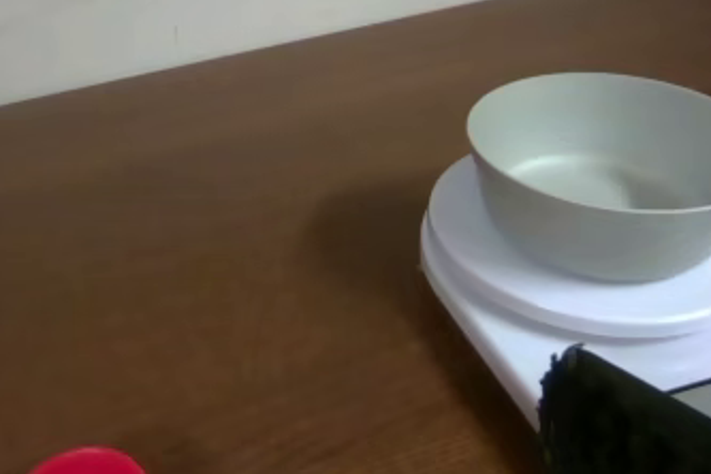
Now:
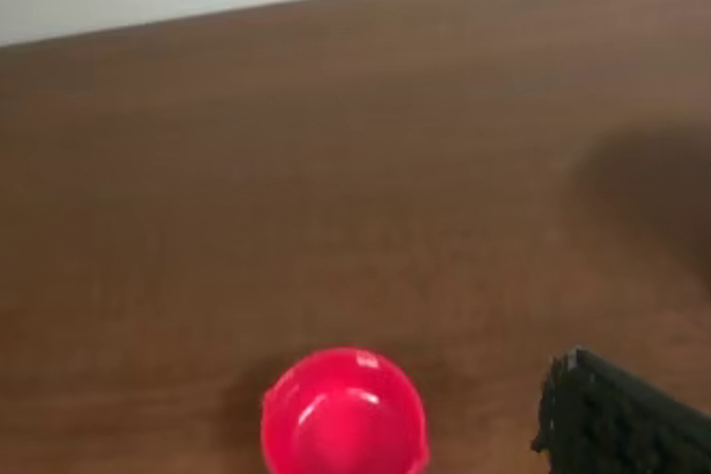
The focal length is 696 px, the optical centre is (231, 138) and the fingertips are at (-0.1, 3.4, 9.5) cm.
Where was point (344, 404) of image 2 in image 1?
out of view
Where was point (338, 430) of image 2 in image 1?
out of view
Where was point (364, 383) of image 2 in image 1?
out of view
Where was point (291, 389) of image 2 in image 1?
out of view
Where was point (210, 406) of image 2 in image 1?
out of view
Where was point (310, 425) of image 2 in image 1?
out of view
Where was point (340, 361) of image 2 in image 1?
[76, 464]
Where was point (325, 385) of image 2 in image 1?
out of view
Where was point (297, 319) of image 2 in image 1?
[48, 417]
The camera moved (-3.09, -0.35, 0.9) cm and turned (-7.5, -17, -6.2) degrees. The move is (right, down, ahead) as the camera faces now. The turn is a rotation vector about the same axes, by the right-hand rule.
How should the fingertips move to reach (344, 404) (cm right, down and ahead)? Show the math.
In image 1: out of view, so can't triangulate
Depth ≈ 26.9 cm
Right of the camera = (x - centre x) × depth / focal length = (344 - 231) × 26.9 / 696 = 4.4 cm
Down from the camera = (y - centre y) × depth / focal length = (404 - 138) × 26.9 / 696 = 10.3 cm
From the fingertips = (right, down, depth) - fingertips = (4.4, 10.3, 26.9) - (-0.1, 3.4, 9.5) = (4.5, 6.9, 17.4) cm
Between the fingers? no
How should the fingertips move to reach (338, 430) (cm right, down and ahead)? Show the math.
In image 1: out of view, so can't triangulate
Depth ≈ 26.5 cm
Right of the camera = (x - centre x) × depth / focal length = (338 - 231) × 26.5 / 696 = 4.1 cm
Down from the camera = (y - centre y) × depth / focal length = (430 - 138) × 26.5 / 696 = 11.1 cm
From the fingertips = (right, down, depth) - fingertips = (4.1, 11.1, 26.5) - (-0.1, 3.4, 9.5) = (4.2, 7.7, 17.0) cm
Between the fingers? no
